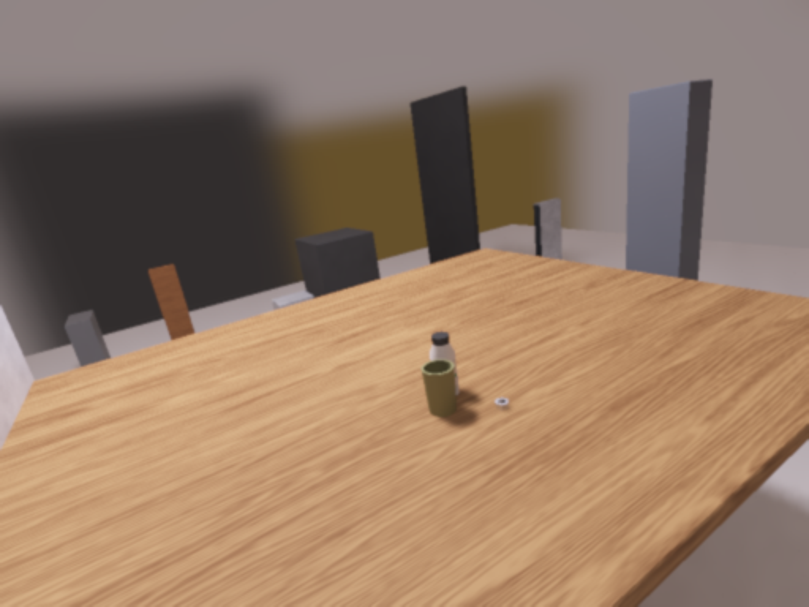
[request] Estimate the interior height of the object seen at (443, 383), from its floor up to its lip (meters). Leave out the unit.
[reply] 0.071
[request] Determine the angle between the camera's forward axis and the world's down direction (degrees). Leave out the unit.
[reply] 71
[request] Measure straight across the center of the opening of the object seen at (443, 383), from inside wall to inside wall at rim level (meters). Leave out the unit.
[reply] 0.044
